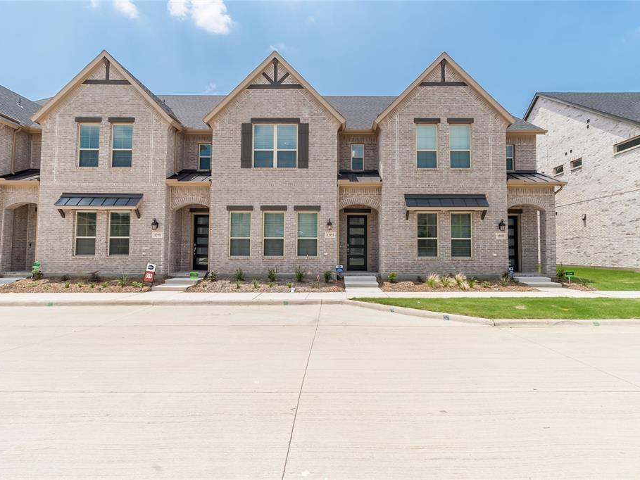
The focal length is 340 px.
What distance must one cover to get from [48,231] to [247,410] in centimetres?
1637

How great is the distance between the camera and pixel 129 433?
10.9ft

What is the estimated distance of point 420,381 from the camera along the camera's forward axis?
454 centimetres

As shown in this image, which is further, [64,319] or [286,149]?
[286,149]

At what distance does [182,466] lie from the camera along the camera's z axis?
2808 millimetres

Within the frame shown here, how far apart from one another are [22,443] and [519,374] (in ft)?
19.0

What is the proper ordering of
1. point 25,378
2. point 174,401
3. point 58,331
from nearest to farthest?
point 174,401 < point 25,378 < point 58,331

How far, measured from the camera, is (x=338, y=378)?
15.3 ft

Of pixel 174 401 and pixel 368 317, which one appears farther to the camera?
pixel 368 317

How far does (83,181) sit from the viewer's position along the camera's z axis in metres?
15.7

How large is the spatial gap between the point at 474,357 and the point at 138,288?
42.4 ft

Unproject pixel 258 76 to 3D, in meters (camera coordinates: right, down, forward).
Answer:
(-2.78, -7.46, 15.64)

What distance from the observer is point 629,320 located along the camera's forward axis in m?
7.96

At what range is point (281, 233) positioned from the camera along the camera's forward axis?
15.4 m

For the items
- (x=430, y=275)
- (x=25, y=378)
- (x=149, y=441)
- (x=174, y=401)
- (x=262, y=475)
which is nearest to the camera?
(x=262, y=475)

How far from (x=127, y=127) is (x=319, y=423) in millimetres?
16688

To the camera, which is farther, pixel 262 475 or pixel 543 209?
pixel 543 209

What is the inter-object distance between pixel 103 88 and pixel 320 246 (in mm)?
12217

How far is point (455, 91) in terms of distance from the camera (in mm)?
15375

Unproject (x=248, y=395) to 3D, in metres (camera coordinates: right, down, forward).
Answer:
(-0.85, 1.88, 4.14)

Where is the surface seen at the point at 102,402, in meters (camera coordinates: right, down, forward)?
(-2.50, 1.88, 4.01)

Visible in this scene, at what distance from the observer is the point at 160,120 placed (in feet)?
51.5

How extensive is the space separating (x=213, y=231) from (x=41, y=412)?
1187cm
